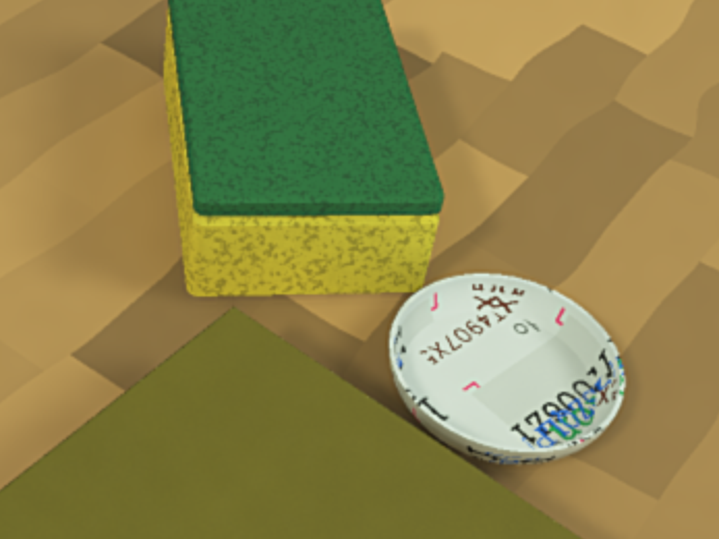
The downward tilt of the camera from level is 43 degrees.
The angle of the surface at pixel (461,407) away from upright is 90 degrees.
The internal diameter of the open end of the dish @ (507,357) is 5.4 centimetres.
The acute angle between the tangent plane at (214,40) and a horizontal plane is 0 degrees.
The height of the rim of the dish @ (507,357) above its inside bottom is 0.9 centimetres.
